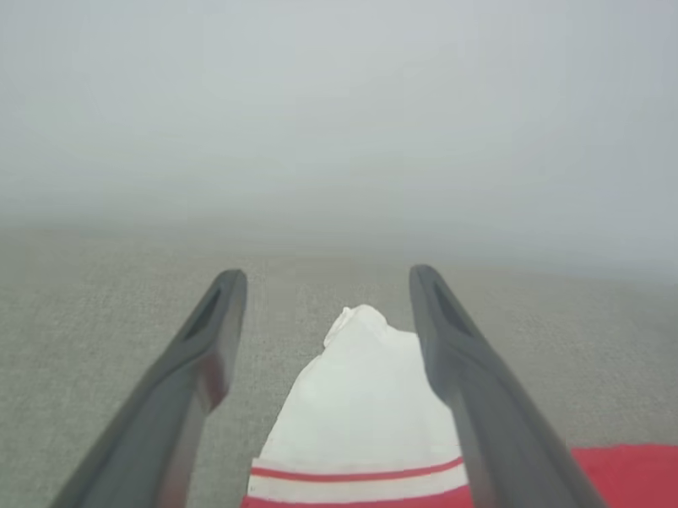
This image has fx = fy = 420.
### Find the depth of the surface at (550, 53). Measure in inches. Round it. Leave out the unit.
17

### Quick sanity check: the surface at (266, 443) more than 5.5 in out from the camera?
Yes

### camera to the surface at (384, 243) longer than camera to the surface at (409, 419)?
Yes

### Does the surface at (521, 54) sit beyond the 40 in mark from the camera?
No

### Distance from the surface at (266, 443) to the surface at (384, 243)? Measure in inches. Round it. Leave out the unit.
15

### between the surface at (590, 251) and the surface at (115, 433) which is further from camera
surface at (590, 251)

